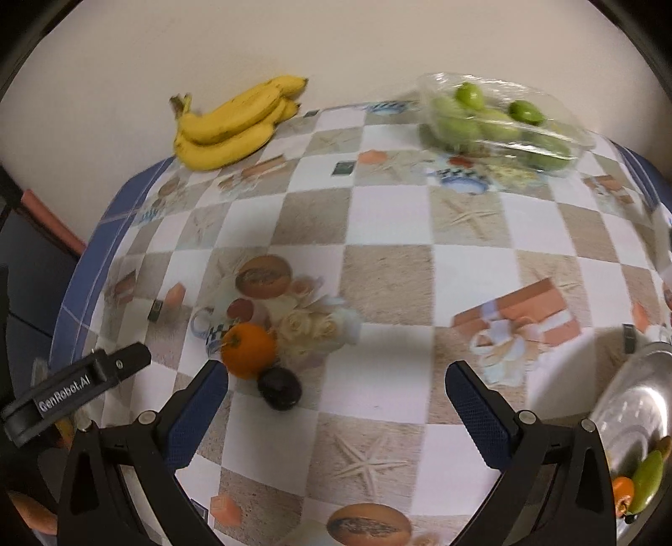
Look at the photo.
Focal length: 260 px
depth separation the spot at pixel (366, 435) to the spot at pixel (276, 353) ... 0.037 m.
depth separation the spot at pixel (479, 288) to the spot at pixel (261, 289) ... 0.044 m.
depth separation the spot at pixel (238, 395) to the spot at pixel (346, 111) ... 0.134 m.
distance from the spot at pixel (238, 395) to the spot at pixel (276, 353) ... 0.044 m.
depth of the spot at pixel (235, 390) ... 0.167 m.
